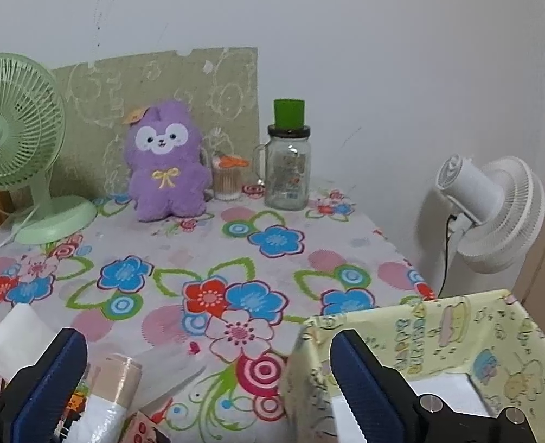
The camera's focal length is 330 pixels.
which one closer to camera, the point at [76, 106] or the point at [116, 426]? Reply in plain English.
It looks like the point at [116, 426] is nearer.
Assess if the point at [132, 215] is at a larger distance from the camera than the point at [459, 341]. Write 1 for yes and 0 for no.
1
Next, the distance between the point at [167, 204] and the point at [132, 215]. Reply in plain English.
It comes to 8.6cm.
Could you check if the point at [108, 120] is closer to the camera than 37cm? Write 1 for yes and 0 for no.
0
